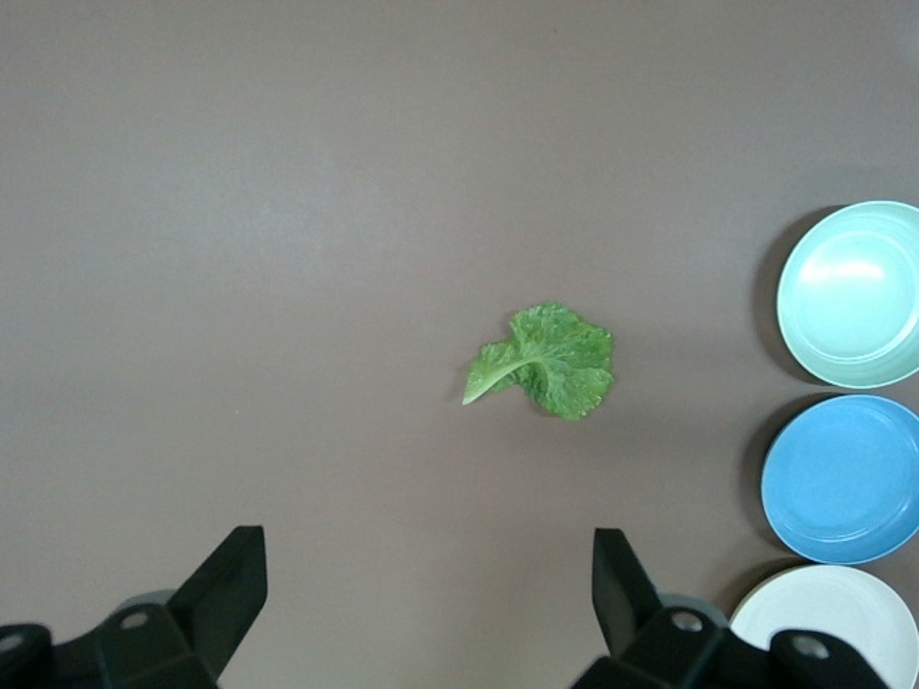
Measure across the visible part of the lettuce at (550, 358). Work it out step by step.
True size ≈ 14.3 cm
Edge pixels: (481, 348), (610, 368)
Size in pixels = √((610 − 481)² + (368 − 348)²) = 131 px
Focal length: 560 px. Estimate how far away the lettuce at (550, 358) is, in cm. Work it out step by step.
Distance = focal length × true size ÷ size in pixels = 560 × 14.3 ÷ 131 = 61.1 cm
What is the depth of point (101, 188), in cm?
58.7
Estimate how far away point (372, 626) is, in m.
0.66
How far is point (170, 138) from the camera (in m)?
0.58
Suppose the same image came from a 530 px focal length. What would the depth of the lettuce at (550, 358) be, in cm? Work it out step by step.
Distance = focal length × true size ÷ size in pixels = 530 × 14.3 ÷ 131 = 57.9 cm
